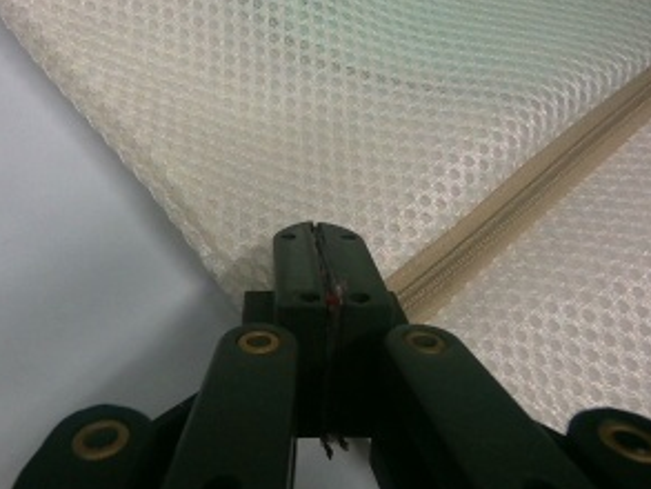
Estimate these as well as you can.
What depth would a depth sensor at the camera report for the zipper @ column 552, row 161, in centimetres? 13.9 centimetres
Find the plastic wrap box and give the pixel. Not in the image
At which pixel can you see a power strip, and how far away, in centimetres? No power strip in view
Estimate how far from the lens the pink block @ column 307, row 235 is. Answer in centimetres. No pink block visible
